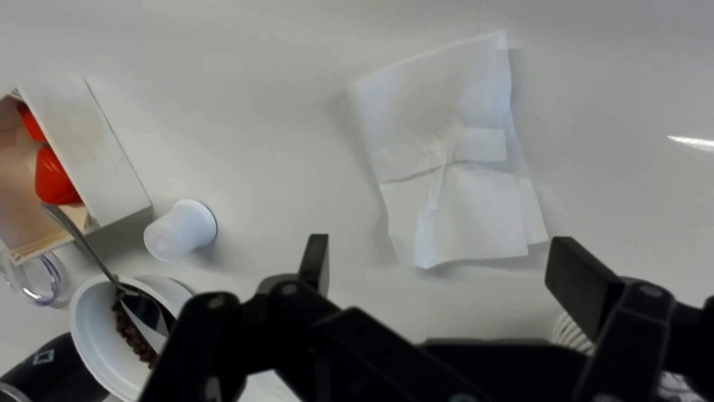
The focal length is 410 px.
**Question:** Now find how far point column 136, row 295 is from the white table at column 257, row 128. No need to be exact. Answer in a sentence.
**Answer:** The estimated distance from point column 136, row 295 to the white table at column 257, row 128 is 212mm.

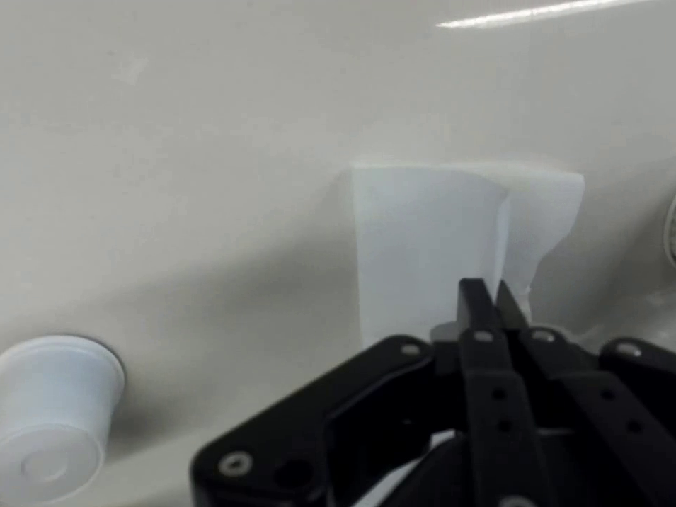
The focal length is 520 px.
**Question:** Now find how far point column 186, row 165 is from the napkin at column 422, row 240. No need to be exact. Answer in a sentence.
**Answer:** The estimated distance from point column 186, row 165 to the napkin at column 422, row 240 is 107mm.

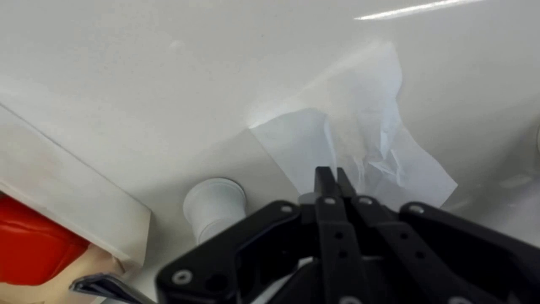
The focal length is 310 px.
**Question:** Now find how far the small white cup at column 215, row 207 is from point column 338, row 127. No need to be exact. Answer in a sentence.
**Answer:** The estimated distance from the small white cup at column 215, row 207 to point column 338, row 127 is 120mm.

